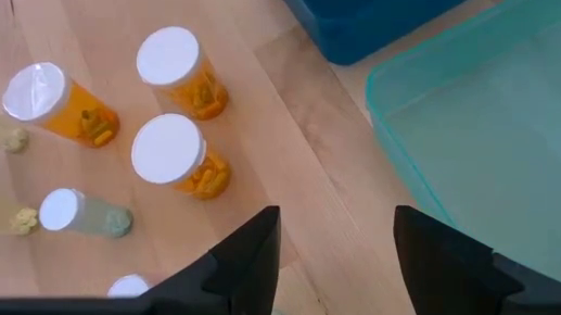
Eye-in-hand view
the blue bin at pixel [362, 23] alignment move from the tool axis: Right 28 mm and up 60 mm
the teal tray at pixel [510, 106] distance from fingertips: 204 mm
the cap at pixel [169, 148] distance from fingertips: 131 mm
